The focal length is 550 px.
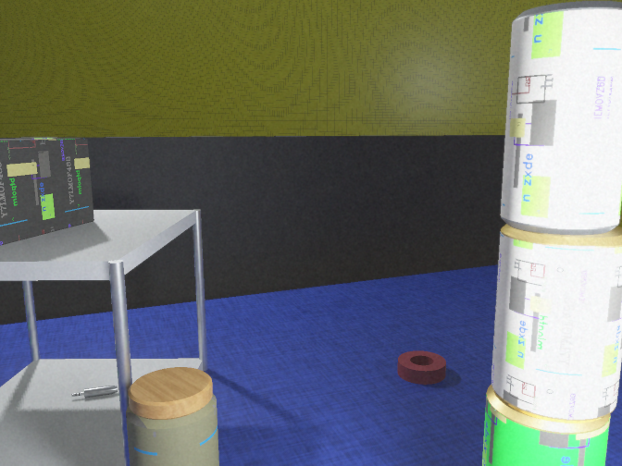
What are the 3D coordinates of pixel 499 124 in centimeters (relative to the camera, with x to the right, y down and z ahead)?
(94.3, -54.4, 268.8)

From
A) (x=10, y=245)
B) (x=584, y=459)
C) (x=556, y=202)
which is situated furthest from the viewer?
(x=10, y=245)

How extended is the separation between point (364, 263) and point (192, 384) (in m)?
0.919

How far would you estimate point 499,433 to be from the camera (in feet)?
1.093

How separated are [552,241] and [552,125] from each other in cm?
6.3

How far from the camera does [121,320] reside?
18.10 inches

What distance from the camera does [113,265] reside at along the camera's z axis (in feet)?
1.476

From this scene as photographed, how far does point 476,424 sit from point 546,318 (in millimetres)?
361

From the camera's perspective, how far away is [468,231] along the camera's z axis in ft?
4.728

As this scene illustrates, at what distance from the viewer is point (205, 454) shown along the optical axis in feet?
1.472

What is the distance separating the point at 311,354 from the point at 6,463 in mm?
403

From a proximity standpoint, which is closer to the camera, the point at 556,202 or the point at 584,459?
the point at 556,202

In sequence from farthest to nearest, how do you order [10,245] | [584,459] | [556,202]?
[10,245] > [584,459] > [556,202]

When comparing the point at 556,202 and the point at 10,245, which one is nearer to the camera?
the point at 556,202

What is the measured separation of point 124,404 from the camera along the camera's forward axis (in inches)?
18.64

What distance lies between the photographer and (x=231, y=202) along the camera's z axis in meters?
1.200

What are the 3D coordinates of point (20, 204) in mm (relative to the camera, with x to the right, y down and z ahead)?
(-278, -27, 538)

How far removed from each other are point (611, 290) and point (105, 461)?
0.475 m

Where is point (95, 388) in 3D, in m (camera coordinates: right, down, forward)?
(-0.255, 0.185, 0.662)

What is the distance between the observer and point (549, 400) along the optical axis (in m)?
0.306

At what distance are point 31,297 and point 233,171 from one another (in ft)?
1.739

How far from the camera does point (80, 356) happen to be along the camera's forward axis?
820mm
